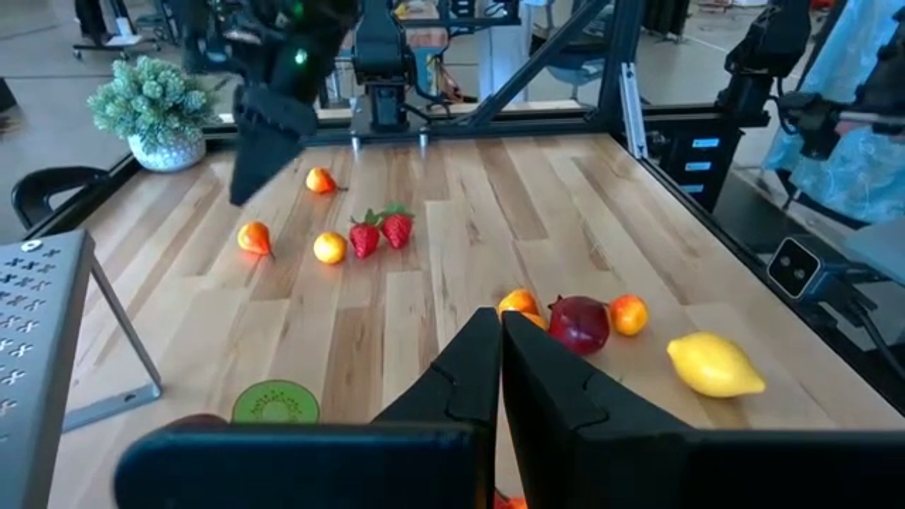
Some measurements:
**In the photo, do the fingertips sit to the right or to the left of the halved kiwi at [275, 402]?
Options: right | left**
right

**which way from the orange fruit at [328, 242] is the gripper in the image, left or right?
Options: right | left**
right

**in terms of distance from the camera, is the halved kiwi at [275, 402] farther or closer than the orange fruit at [328, 242]?
Options: closer | farther**
closer

